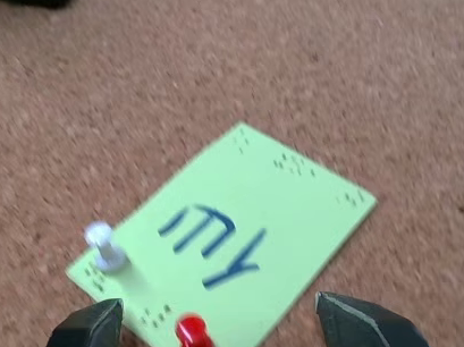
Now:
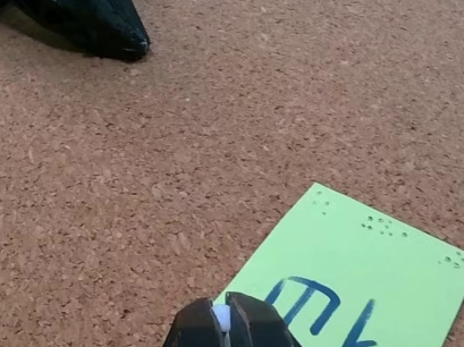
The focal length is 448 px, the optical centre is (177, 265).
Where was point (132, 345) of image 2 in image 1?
[42, 264]
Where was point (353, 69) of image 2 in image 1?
[265, 6]
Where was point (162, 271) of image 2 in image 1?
[72, 200]
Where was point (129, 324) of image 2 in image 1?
[41, 247]
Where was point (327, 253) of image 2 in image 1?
[223, 175]
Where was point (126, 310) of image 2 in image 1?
[38, 235]
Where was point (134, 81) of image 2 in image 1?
[53, 27]
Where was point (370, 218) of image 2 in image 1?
[266, 142]
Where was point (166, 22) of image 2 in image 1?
out of view
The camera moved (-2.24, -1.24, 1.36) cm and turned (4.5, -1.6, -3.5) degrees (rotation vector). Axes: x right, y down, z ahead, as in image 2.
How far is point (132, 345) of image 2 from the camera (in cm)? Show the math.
In image 1: (42, 264)
Lens distortion: small
Corrected for the turn = (42, 264) rotated by (-4.5, 1.6, 3.5) degrees = (54, 291)
Parallax in x = 54 - 132 = -78 px
Pixels from centre = 54 - 177 = -123 px
Depth = (focal length * move right - pixels from centre * move ahead) / parallax = (448 * (-2.24) - (-123) * 1.36) / (-78) = (-1003.52 - (-167.28)) / (-78) = -836.24 / (-78) = 10.7 cm
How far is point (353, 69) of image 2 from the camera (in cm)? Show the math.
In image 1: (265, 6)
Lens distortion: too large to triangulate
Depth by eye ≈ 17.6 cm
